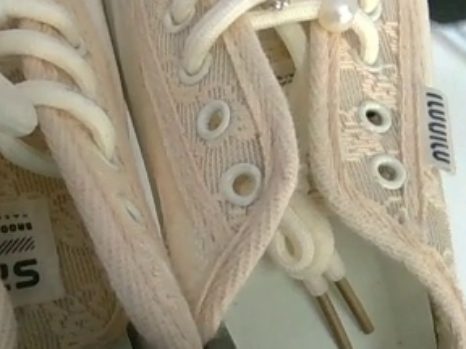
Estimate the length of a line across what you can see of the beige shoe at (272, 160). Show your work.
Physical span ≈ 6.9 cm
Edges: (152, 180), (445, 133)
Span in pixels = √((445 − 152)² + (180 − 133)²) = 297 px
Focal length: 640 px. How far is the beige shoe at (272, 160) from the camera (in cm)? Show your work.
Distance = focal length × physical span ÷ span in pixels = 640 × 6.9 ÷ 297 = 14.9 cm
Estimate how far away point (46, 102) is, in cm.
12.5
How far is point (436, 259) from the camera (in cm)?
13.5
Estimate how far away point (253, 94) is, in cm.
13.6
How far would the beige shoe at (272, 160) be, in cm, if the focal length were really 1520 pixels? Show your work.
Distance = focal length × physical span ÷ span in pixels = 1520 × 6.9 ÷ 297 = 35.3 cm
